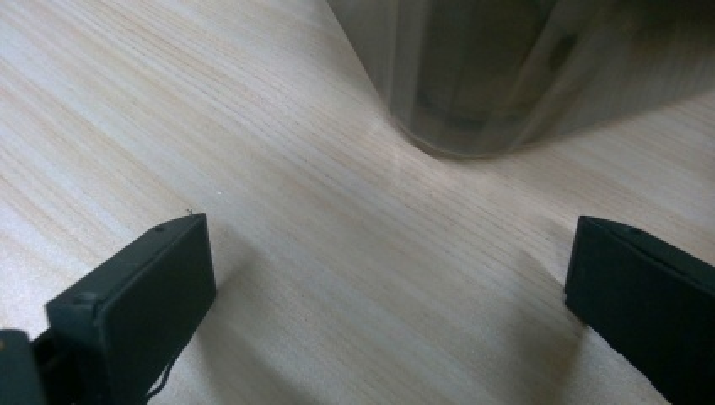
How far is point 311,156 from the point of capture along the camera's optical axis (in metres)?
0.12

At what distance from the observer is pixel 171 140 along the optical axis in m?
0.12

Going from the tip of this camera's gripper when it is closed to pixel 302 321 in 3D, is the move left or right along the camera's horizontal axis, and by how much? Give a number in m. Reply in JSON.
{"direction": "left", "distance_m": 0.023}

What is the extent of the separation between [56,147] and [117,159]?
22mm

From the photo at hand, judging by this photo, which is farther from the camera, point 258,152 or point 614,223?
point 258,152

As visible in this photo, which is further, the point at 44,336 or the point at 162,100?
the point at 162,100

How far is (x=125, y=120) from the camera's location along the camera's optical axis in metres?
0.12

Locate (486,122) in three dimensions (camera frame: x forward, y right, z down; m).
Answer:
(0.099, 0.035, -0.022)

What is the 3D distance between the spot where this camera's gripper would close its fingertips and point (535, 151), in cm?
5.4

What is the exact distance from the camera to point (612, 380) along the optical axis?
8.8cm

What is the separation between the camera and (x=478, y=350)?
0.09m

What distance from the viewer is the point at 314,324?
0.308 feet

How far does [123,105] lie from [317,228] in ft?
0.27

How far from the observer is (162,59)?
136 mm

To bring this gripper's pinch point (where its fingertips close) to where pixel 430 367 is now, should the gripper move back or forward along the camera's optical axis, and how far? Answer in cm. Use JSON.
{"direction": "back", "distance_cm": 2.3}

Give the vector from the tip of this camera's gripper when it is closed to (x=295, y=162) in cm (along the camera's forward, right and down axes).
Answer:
(0.3, -2.8, -1.9)

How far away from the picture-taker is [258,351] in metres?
0.09

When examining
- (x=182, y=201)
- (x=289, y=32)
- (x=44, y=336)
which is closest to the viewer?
(x=44, y=336)

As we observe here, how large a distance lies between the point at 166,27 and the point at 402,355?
0.15m

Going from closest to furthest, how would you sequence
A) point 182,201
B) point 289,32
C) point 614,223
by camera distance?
point 614,223 → point 182,201 → point 289,32

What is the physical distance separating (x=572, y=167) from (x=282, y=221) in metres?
0.09

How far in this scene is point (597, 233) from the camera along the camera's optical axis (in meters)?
0.07

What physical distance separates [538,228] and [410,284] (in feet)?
0.14

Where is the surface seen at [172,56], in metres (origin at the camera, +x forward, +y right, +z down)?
(0.137, -0.069, -0.055)

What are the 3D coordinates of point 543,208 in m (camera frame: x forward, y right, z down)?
(0.109, 0.056, 0.002)

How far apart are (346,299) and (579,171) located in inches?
3.26
